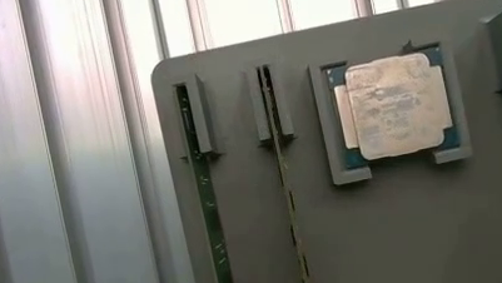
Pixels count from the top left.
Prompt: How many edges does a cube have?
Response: Twelve edges

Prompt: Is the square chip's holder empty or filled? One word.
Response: Filled

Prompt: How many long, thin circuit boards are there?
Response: There are two long, thin circuit boards.

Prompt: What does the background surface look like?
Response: It is shiny, ribbed and silvery.

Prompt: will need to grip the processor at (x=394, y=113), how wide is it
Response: Roughly 50 mm

